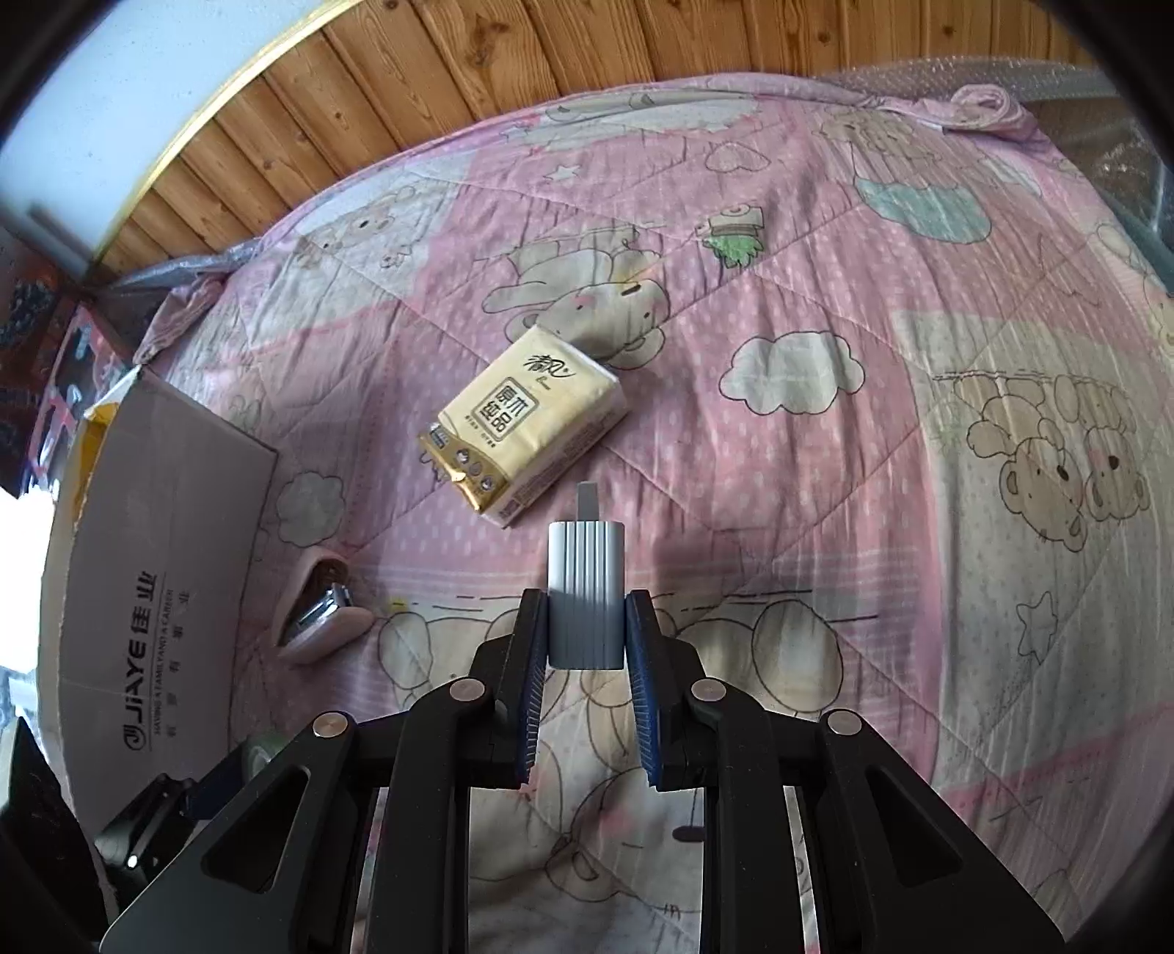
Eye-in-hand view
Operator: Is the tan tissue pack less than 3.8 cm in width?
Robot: No.
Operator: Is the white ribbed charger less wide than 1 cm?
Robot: No.
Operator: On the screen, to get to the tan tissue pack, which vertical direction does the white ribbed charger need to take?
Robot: Up.
